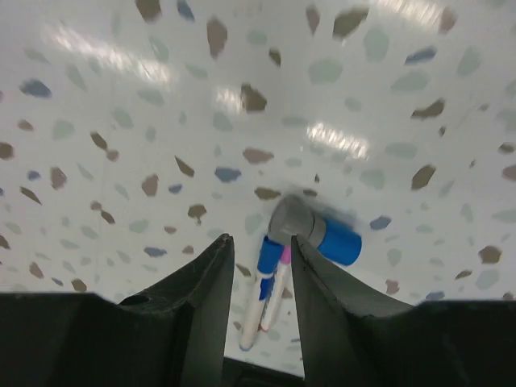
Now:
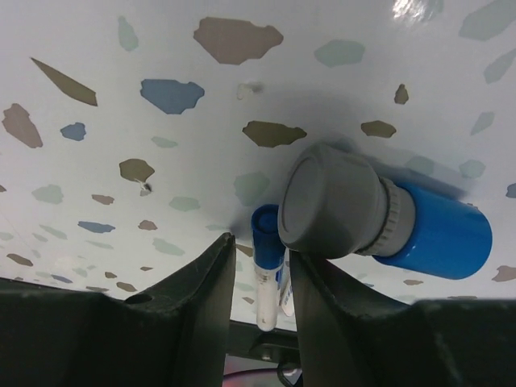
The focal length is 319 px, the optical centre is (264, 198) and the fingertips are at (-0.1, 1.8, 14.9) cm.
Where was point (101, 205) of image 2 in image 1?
[166, 234]
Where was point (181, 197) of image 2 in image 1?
[215, 229]
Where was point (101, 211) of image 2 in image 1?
[164, 239]
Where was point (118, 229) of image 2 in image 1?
[168, 253]
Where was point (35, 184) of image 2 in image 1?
[135, 219]
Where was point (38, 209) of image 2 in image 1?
[124, 237]
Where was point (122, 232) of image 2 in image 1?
[170, 256]
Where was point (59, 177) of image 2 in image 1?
[151, 215]
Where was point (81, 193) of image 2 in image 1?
[158, 226]
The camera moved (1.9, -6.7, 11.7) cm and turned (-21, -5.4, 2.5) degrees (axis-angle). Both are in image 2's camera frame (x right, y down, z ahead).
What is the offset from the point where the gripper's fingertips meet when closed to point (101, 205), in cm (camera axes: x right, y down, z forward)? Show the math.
Match in image 1: (166, 234)
Lens distortion: small
With the camera's turn undone = (166, 234) rotated by (21, 5.4, -2.5) degrees = (195, 119)
Shift in x = 195 − 101 = 94 px
Pixels from centre = 195 − 264 = -69 px
Depth = (focal length × move right − pixels from centre × move ahead) ÷ shift = (319 × 1.9 − (-69) × 11.7) ÷ 94 = (606.1 − (-807.3)) ÷ 94 = 1413.4 ÷ 94 = 15.0 cm
Right of the camera = (x − centre x) × depth ÷ focal length = (101 − 264) × 15.0 ÷ 319 = -7.7 cm
Down from the camera = (y − centre y) × depth ÷ focal length = (205 − 198) × 15.0 ÷ 319 = 0.3 cm
From the fingertips = (right, down, depth) − fingertips = (-7.7, 0.3, 15.0) − (-0.1, 1.8, 14.9) = (-7.6, -1.5, 0.1) cm
Would the fingertips close on that exact spot? no
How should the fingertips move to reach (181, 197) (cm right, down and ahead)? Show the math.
Match in image 1: (215, 229)
Lens distortion: small
With the camera's turn undone = (215, 229) rotated by (21, 5.4, -2.5) degrees = (244, 112)
Shift in y = 112 − 197 = -85 px
Pixels from centre = 112 − 198 = -86 px
Depth = (focal length × move down − pixels from centre × move ahead) ÷ shift = (319 × (-6.7) − (-86) × 11.7) ÷ (-85) = (-2137.3 − (-1006.2)) ÷ (-85) = -1131.1 ÷ (-85) = 13.3 cm
Right of the camera = (x − centre x) × depth ÷ focal length = (181 − 264) × 13.3 ÷ 319 = -3.5 cm
Down from the camera = (y − centre y) × depth ÷ focal length = (197 − 198) × 13.3 ÷ 319 = 0.0 cm
From the fingertips = (right, down, depth) − fingertips = (-3.5, 0.0, 13.3) − (-0.1, 1.8, 14.9) = (-3.4, -1.8, -1.6) cm
Would the fingertips close on that exact spot? no
